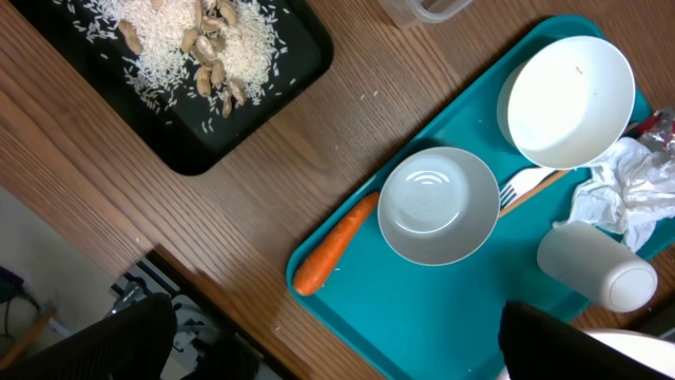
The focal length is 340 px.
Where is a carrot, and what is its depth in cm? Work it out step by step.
Position in the image: (314, 270)
Opposite edges: (298, 293), (373, 192)
Size in the image = √((373 - 298)² + (293 - 192)²) = 126 px
Real size ≈ 13.3 cm
Distance from the camera = focal length × real size / size in the image = 340 × 13.3 / 126 = 35.9 cm
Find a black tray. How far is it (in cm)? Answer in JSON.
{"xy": [191, 149], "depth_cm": 34.5}
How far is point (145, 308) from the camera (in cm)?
8.2
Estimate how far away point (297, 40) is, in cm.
32.6
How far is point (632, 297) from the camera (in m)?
0.326
